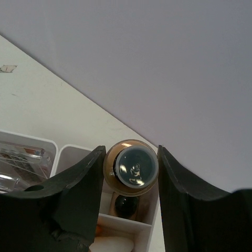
Could you estimate how far the tan bottle at (131, 166) is from the camera, in inches?
about 4.3 inches
Which one's further back, pixel (103, 163) or pixel (69, 182)?
pixel (103, 163)
how far away is pixel (11, 125) from the camera in this shot
I need it in inches.
about 13.7 inches
Give the depth of pixel (219, 73) relative to the camera. I need it in inches.
about 7.0 inches
Let me know the depth of pixel (32, 237). I need it in inches.
about 1.3 inches
Give an estimate of the distance between the tan bottle at (131, 166) and pixel (69, 182). I need it in inches.
about 1.5 inches
distance camera pixel (98, 75)
I need it in inches.
about 12.6 inches
Give me the range from the camera to pixel (242, 38). I need it in inches.
about 5.7 inches
